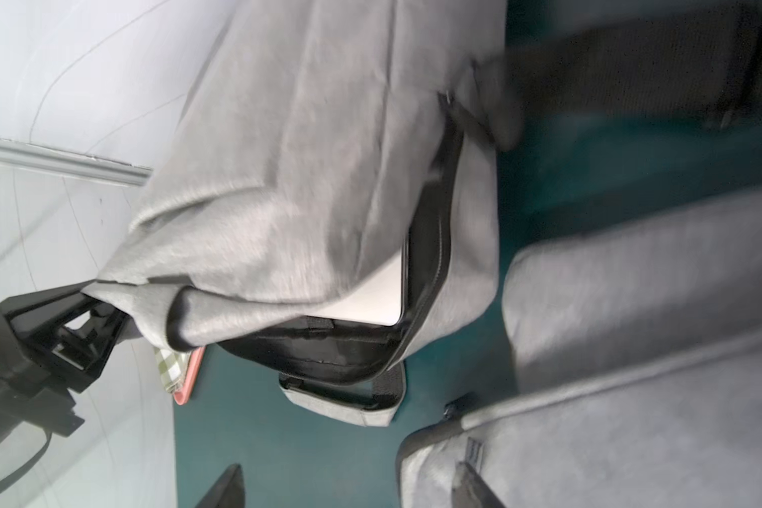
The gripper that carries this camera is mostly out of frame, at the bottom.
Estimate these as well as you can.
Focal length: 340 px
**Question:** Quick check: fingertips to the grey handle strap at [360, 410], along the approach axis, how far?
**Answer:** 0.157 metres

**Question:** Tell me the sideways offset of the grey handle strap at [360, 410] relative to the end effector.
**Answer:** 0.021 metres right

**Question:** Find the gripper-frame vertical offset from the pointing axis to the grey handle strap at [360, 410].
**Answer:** 0.125 metres down

